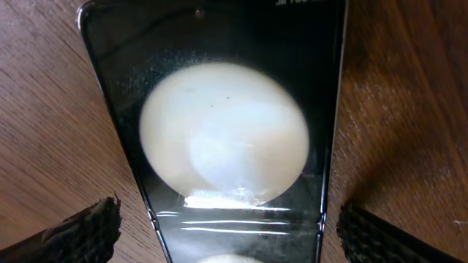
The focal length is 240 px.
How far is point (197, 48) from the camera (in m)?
0.071
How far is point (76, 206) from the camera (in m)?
0.116
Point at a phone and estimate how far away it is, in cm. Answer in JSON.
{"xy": [278, 36], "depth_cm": 6.7}
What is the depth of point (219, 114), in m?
0.076
